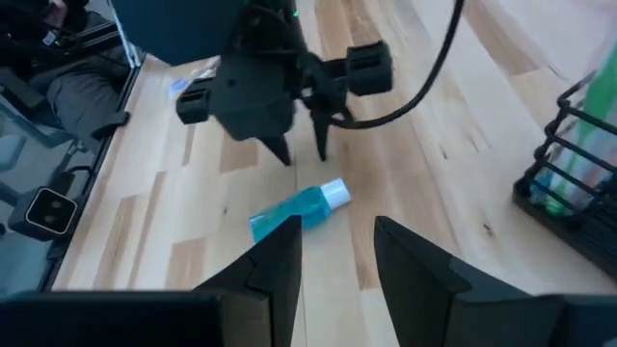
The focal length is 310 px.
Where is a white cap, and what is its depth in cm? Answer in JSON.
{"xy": [335, 192], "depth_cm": 27.1}
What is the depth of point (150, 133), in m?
0.42
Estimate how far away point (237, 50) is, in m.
0.21
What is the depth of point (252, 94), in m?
0.19
